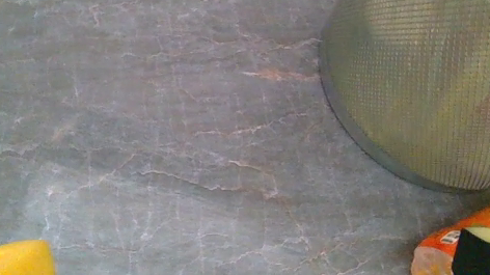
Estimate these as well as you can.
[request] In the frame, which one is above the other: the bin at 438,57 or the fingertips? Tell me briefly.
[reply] In the frame, the bin at 438,57 is above the fingertips.
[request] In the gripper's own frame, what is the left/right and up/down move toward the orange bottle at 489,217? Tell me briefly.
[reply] You'd move 15.8 centimeters to the right and 11.6 centimeters down.
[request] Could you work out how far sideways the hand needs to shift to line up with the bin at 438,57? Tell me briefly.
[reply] Estimate: 10.2 centimeters to the right.
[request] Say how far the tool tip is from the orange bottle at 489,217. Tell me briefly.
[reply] Around 24.2 centimeters to the orange bottle at 489,217.
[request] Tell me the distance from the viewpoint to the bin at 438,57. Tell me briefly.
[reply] Approximately 22.5 centimeters.
